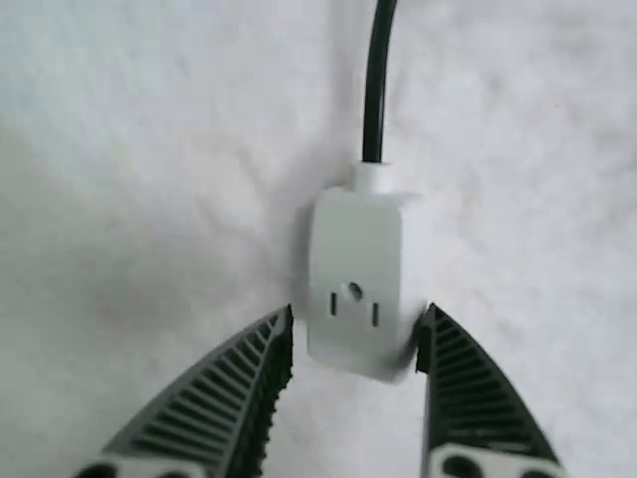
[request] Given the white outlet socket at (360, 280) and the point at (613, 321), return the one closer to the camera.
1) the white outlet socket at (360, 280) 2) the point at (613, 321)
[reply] 1) the white outlet socket at (360, 280)
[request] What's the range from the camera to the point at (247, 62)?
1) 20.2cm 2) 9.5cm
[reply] 2) 9.5cm
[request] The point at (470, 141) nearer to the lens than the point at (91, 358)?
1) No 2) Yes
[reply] 2) Yes
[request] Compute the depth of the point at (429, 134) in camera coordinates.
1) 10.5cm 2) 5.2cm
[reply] 1) 10.5cm
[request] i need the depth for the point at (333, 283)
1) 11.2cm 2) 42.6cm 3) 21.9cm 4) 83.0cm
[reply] 1) 11.2cm
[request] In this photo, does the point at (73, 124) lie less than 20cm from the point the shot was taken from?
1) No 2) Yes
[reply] 2) Yes
